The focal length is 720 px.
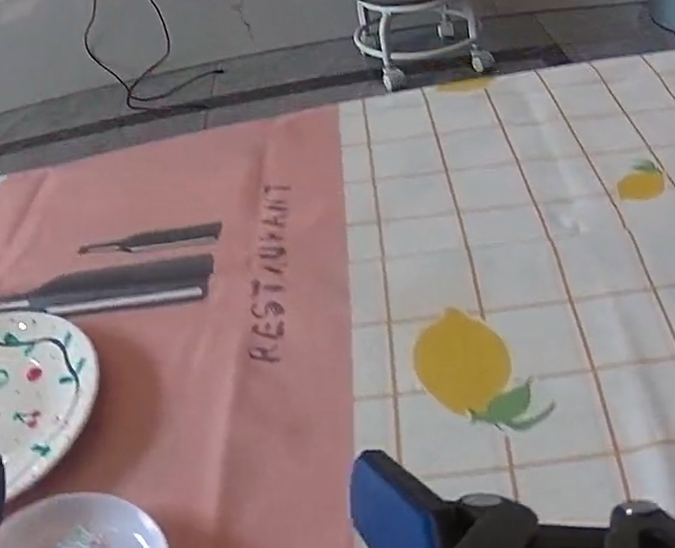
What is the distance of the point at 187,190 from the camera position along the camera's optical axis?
0.51 m

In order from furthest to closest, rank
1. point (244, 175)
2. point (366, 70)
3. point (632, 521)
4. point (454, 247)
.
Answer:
point (366, 70) → point (244, 175) → point (454, 247) → point (632, 521)

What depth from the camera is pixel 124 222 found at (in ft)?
1.61

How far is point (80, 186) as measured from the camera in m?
0.54

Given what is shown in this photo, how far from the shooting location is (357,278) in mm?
408

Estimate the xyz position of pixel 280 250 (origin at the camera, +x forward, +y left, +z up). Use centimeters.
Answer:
(43.7, 3.5, 1.4)

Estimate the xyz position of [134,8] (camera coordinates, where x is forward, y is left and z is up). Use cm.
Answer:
(159.0, 46.2, 63.9)

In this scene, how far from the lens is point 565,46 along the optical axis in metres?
1.49

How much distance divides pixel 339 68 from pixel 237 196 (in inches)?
44.20

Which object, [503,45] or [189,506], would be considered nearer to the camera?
[189,506]

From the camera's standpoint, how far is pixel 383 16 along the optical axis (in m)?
1.37

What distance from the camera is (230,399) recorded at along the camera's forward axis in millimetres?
354

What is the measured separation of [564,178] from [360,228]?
14.0 cm

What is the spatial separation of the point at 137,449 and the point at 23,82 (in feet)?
5.33

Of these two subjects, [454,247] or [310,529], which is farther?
[454,247]

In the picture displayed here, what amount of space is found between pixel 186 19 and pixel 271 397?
146.7 cm

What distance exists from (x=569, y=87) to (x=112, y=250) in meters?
0.37

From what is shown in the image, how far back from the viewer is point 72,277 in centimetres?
44.8

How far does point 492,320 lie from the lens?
37.0 cm

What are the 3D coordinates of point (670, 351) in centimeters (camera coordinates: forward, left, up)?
(33.5, -17.0, -3.7)

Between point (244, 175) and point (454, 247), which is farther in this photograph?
point (244, 175)

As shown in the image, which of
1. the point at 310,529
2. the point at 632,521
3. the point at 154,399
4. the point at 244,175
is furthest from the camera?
the point at 244,175

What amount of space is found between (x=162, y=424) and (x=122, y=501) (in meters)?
0.06
